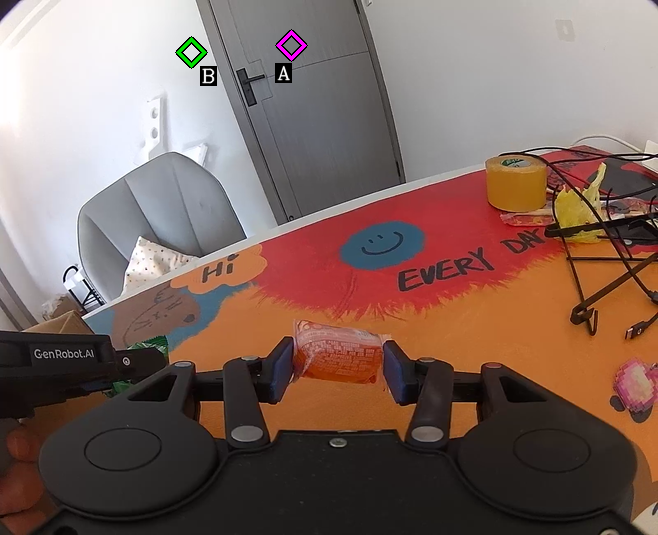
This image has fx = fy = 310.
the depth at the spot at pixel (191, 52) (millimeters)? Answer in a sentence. The camera is 1234 millimetres from the spot at pixel (191, 52).
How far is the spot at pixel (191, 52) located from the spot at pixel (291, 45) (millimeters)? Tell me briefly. ~567 millimetres
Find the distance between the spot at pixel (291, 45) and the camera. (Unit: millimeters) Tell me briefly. About 1350 millimetres.
